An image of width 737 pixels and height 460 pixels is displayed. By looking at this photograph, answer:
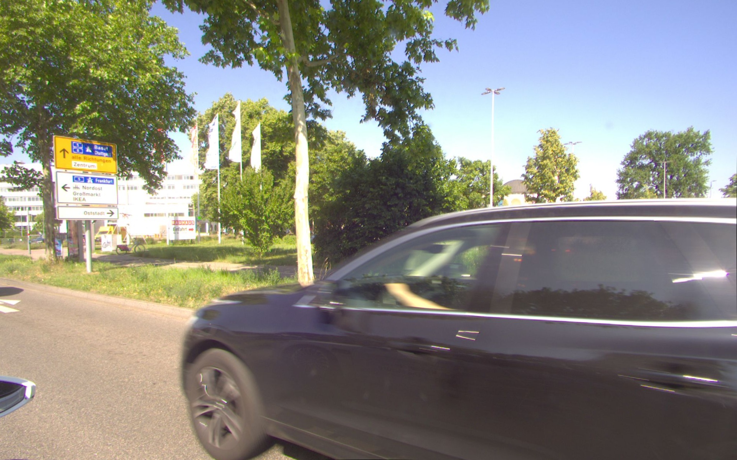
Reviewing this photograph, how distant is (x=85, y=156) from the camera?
14260mm

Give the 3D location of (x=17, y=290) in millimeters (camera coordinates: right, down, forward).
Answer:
(-10488, 1543, 11258)

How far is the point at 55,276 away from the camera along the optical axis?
1264 centimetres

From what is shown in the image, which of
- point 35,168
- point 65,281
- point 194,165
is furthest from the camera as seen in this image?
point 194,165

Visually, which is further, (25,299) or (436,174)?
(436,174)

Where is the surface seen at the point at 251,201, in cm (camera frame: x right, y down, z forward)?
(-621, -183, 1996)

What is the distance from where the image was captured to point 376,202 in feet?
45.7

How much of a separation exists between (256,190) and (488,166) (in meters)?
23.5

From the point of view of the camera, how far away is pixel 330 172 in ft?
86.8

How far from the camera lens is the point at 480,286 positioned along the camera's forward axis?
331 cm

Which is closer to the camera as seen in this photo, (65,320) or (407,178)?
(65,320)

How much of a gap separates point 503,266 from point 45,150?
808 inches

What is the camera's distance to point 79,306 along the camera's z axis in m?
8.51

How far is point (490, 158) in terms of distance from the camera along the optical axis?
105ft

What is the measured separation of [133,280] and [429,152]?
9.61 meters

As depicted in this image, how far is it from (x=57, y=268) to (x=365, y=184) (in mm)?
13280

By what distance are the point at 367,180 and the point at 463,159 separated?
2339 cm

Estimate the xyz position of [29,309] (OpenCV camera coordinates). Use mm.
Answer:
(-7242, 1493, 8039)

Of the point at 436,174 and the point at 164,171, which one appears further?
the point at 164,171

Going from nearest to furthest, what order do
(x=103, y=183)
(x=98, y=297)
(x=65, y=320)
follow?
(x=65, y=320) < (x=98, y=297) < (x=103, y=183)

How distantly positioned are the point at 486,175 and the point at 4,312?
114ft

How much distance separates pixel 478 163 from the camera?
1408 inches

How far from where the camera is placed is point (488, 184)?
3409cm
